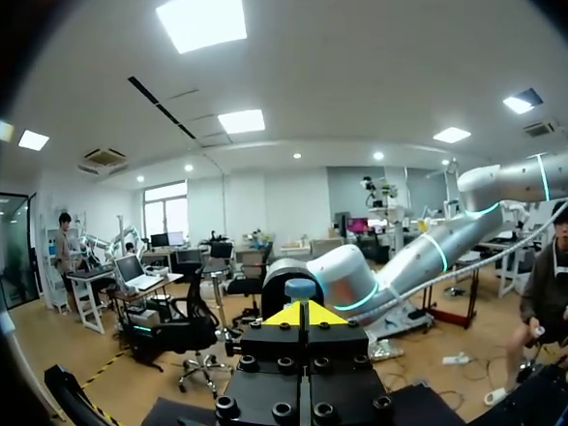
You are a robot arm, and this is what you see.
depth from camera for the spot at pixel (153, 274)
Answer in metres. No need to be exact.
1.7
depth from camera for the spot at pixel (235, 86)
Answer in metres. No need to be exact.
1.9
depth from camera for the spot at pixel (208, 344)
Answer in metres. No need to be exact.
1.1
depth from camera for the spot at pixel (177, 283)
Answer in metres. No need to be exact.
4.0
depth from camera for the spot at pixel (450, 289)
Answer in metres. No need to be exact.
2.2
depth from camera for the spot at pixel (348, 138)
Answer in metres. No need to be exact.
3.5
